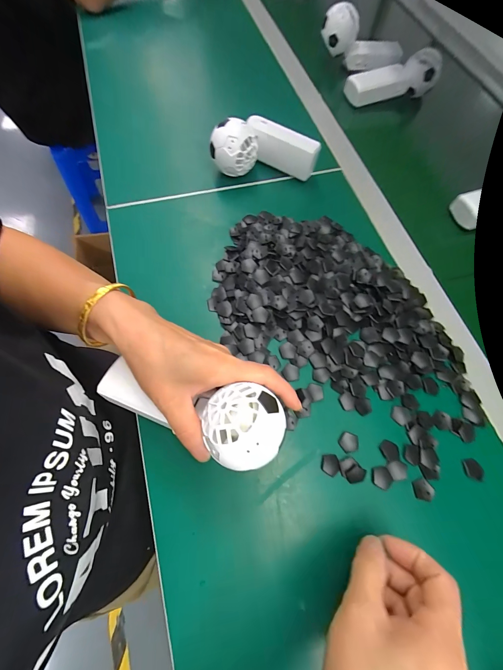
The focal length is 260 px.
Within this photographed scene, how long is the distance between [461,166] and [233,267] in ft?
2.606

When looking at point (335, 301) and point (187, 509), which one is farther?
point (335, 301)

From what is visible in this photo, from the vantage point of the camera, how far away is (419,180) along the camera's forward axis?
732 millimetres

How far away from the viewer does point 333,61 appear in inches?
20.96

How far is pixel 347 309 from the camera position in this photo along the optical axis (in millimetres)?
305

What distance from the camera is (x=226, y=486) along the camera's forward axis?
0.244 metres

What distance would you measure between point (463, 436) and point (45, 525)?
0.355m

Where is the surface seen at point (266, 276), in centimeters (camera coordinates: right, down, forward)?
(1.8, -6.9, 30.9)

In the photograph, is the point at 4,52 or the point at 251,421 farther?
the point at 4,52

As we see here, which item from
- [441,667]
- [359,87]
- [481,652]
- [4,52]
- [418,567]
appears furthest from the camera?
[4,52]

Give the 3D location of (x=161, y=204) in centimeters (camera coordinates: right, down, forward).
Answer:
(-12.2, -17.7, 35.6)

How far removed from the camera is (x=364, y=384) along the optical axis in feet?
0.920

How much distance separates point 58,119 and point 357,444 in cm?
101.1

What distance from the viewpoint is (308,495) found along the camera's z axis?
24.2 cm

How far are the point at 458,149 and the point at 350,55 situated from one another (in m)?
0.368

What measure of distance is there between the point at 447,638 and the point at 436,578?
1.17 inches

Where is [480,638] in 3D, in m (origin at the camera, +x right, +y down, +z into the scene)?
(0.190, 0.252, 0.218)

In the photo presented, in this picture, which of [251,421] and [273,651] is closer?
[251,421]

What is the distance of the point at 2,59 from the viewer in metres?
0.592

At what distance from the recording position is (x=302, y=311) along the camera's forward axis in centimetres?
30.3

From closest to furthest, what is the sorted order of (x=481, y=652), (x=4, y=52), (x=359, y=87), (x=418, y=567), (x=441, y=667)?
(x=441, y=667) < (x=418, y=567) < (x=481, y=652) < (x=359, y=87) < (x=4, y=52)

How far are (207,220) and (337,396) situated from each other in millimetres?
277

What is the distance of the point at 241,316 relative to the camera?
0.298m
